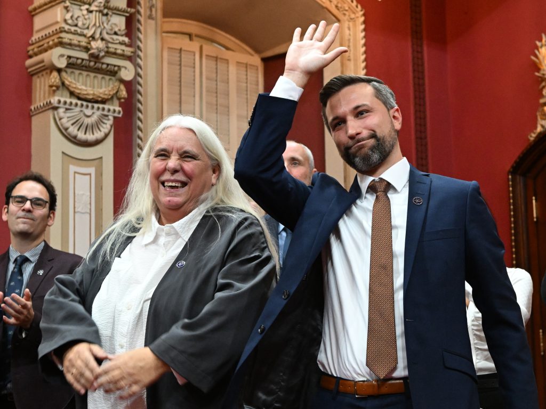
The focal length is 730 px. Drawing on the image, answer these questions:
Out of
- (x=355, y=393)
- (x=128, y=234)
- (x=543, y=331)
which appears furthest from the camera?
(x=543, y=331)

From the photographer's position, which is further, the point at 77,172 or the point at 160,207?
the point at 77,172

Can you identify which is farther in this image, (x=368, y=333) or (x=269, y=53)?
(x=269, y=53)

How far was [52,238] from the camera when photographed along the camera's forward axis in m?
4.19

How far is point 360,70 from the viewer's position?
241 inches

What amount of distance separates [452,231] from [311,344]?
49 centimetres

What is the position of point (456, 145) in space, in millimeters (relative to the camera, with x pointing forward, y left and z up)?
(6668, -1677, 539)

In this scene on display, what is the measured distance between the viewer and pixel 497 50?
6285mm

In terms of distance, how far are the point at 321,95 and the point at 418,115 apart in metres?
4.51

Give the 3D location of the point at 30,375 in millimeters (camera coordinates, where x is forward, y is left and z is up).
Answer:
(2764, 921, -648)

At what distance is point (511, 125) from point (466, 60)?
2.69ft

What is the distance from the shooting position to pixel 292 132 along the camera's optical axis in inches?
257

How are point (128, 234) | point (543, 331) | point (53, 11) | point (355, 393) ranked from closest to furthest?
point (355, 393), point (128, 234), point (53, 11), point (543, 331)

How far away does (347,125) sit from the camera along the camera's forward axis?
2070 millimetres

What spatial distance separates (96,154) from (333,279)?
9.16 feet

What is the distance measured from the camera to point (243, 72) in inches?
253

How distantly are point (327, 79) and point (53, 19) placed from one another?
262 cm

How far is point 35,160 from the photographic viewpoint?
4.43 meters

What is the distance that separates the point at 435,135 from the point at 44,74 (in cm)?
358

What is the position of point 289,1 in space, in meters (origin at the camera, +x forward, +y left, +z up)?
(6.04, -0.14, 1.68)

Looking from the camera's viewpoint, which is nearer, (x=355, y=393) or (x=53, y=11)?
(x=355, y=393)

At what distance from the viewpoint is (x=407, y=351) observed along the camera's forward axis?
71.7 inches

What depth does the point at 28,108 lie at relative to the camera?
4.52 m
